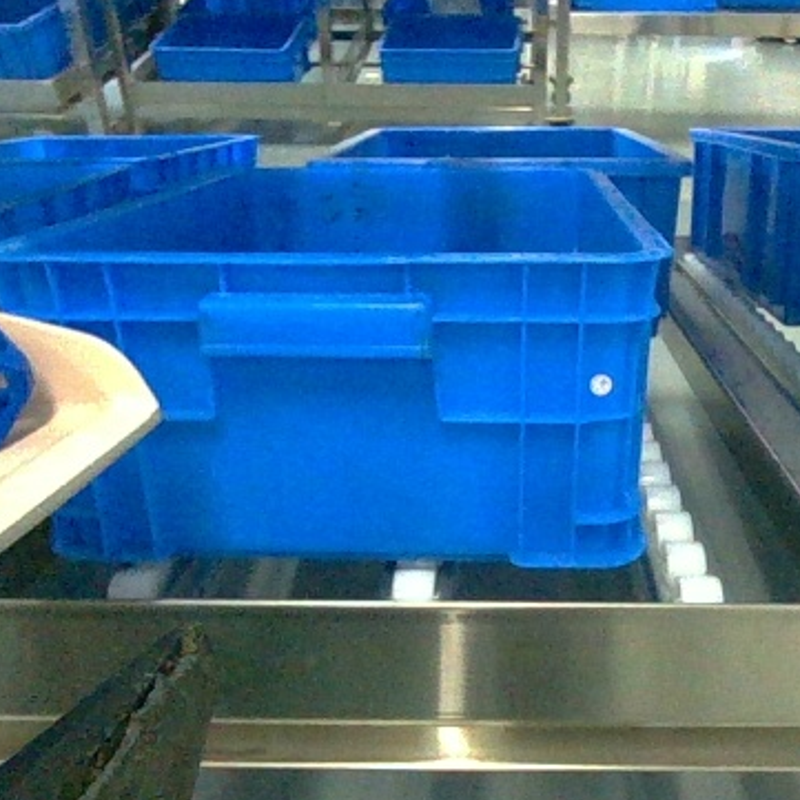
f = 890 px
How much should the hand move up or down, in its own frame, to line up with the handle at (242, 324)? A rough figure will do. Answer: 3 inches down
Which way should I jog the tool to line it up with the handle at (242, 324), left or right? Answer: left
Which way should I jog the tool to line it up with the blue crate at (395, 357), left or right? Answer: left
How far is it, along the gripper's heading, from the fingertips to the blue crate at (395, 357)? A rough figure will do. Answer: 11 inches
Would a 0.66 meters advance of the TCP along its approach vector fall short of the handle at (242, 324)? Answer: no
